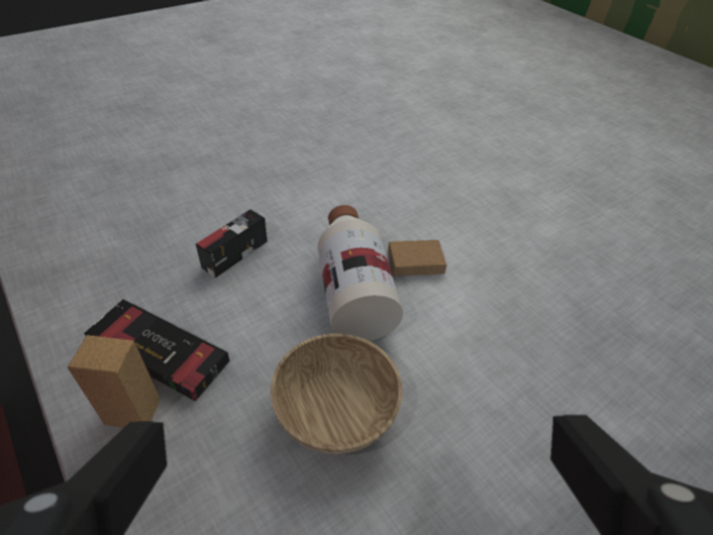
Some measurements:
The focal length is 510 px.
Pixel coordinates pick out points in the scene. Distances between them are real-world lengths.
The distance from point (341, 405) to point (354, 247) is 0.131 m.
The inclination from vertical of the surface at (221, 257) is 0°.
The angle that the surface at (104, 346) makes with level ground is 0°.
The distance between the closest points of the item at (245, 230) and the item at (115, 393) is 0.130 m.
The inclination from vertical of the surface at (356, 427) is 90°.
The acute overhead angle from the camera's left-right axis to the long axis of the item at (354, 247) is 80°.
